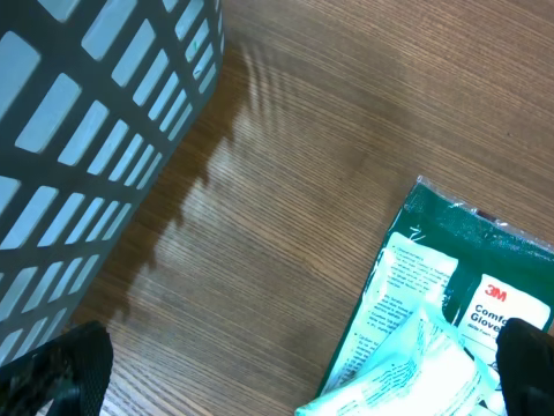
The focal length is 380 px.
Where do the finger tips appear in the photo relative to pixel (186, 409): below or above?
above
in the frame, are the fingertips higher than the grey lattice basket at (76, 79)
no
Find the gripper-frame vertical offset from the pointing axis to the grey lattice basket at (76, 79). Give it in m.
up 0.057m
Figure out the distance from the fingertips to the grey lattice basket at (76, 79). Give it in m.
0.108m
